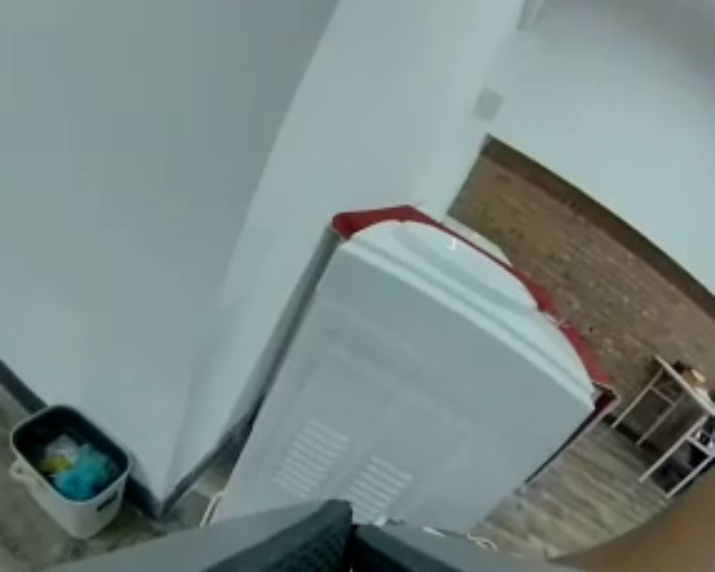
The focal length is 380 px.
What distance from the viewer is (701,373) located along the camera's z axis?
8.015 feet

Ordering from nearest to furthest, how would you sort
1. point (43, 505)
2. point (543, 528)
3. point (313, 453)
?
point (313, 453), point (43, 505), point (543, 528)

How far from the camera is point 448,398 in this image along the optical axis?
330 millimetres

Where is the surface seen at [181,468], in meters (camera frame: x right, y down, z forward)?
(-0.394, 0.397, 0.728)

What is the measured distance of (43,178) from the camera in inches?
22.63

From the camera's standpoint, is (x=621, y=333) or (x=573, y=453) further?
(x=621, y=333)

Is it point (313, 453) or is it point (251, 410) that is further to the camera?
point (251, 410)

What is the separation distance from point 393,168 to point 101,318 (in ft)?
2.964

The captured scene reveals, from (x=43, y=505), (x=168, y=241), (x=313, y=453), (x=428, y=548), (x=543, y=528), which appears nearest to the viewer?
(x=428, y=548)

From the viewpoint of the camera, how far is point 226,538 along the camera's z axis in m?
0.076

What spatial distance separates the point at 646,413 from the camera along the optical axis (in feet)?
8.538

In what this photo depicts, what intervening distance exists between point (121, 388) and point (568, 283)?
289.7 cm

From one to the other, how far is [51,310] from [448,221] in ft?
7.824

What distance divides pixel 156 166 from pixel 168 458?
0.544 metres

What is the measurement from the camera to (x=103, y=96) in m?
0.501

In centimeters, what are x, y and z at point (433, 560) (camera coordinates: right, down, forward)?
(1.8, 6.3, 7.3)

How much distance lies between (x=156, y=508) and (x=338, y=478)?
2.078 ft

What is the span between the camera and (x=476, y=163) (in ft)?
8.883

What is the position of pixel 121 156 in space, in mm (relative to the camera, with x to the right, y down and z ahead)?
(-355, -207, 517)

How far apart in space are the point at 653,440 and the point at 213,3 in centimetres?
378.8

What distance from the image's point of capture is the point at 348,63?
50.8 cm

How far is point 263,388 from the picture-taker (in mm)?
1133

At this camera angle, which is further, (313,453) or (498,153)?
(498,153)
